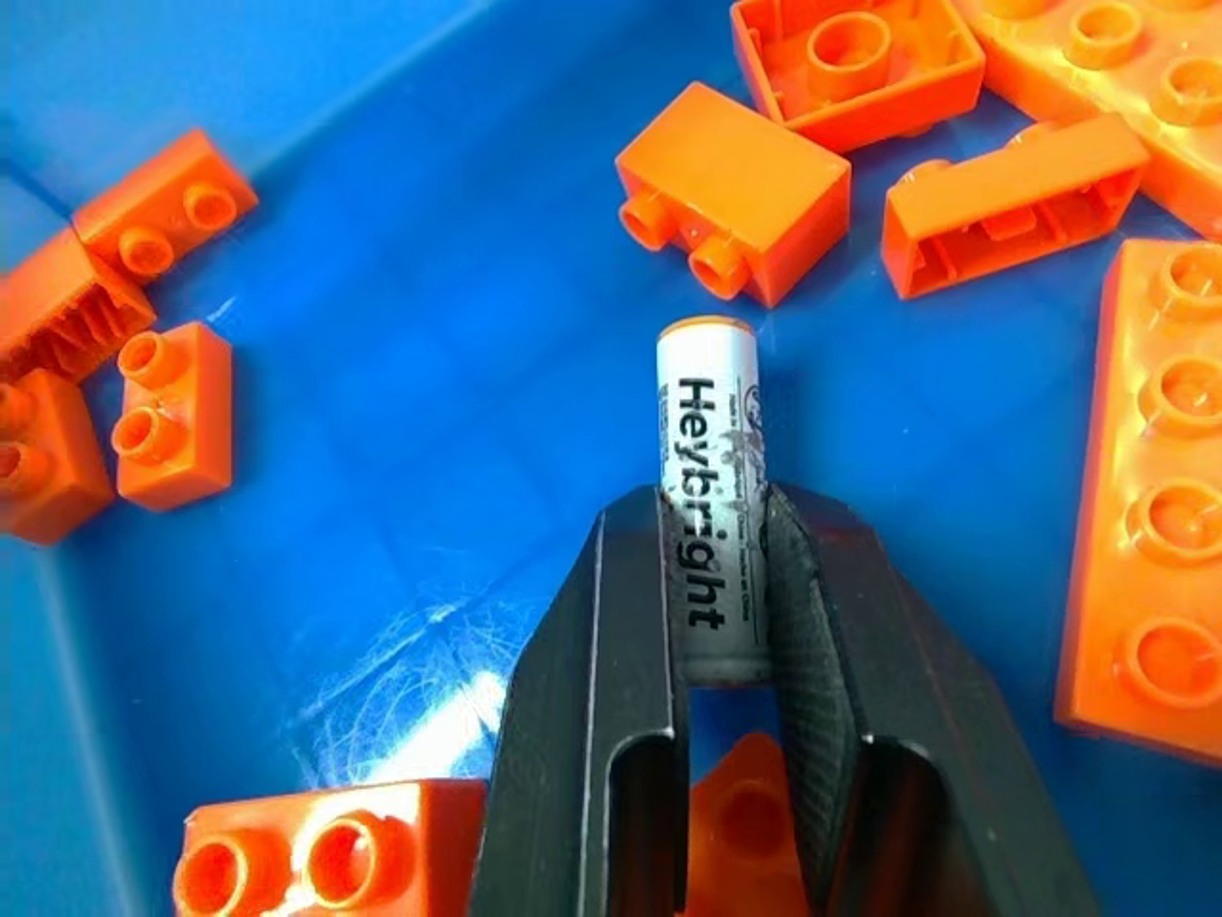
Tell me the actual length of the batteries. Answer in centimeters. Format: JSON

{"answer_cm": 5}

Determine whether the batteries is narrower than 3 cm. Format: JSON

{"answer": true}

